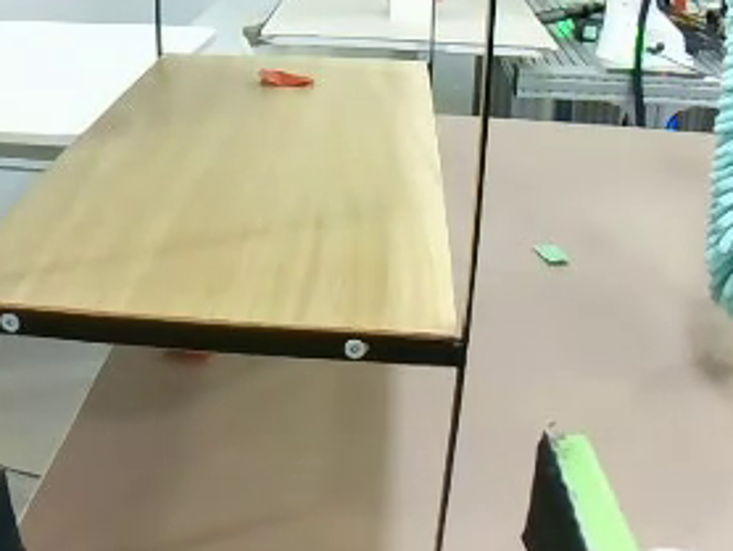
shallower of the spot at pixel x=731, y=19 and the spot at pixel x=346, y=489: the spot at pixel x=346, y=489
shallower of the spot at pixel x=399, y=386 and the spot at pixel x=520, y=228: the spot at pixel x=399, y=386
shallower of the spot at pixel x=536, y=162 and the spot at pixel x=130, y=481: the spot at pixel x=130, y=481
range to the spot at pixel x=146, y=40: 1432 millimeters
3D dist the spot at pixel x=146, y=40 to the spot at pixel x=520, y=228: 842 millimeters
